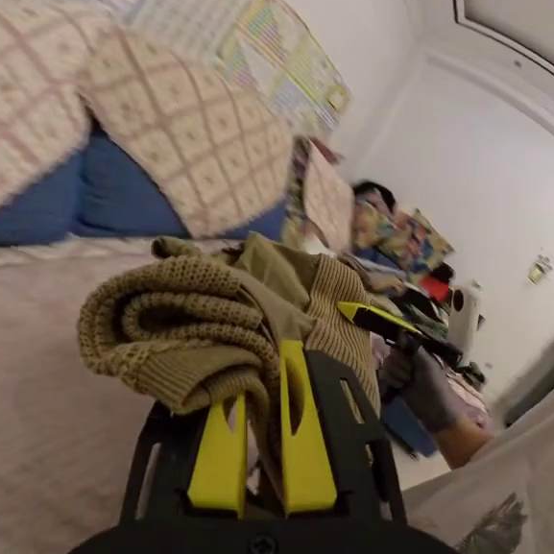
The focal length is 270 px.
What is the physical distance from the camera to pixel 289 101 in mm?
3389

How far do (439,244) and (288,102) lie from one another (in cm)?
356.1

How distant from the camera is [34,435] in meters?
0.427

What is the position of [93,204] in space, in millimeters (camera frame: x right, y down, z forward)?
(-1036, -468, 1345)

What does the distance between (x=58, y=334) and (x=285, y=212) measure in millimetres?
2611

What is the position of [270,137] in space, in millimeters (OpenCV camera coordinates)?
(-53, -1324, 2436)

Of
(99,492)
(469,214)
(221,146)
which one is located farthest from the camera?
(469,214)

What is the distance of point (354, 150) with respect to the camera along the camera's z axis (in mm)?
5377

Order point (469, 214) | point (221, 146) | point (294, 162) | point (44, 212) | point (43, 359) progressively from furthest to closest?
point (469, 214) → point (294, 162) → point (221, 146) → point (44, 212) → point (43, 359)

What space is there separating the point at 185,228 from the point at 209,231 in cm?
23.2

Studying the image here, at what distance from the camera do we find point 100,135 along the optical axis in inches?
49.77

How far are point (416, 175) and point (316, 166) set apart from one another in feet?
9.581

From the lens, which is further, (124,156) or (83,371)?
(124,156)

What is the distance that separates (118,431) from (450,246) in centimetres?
560.9

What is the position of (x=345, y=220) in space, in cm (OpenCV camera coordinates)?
(113.6, -97.5, 449.9)

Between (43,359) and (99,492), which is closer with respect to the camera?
(99,492)

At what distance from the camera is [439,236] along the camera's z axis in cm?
467.1

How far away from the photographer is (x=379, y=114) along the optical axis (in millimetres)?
5046

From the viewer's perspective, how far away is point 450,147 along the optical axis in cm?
461.5

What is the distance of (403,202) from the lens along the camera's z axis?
205.66 inches

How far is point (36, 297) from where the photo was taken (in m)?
0.817

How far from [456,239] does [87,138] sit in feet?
19.330
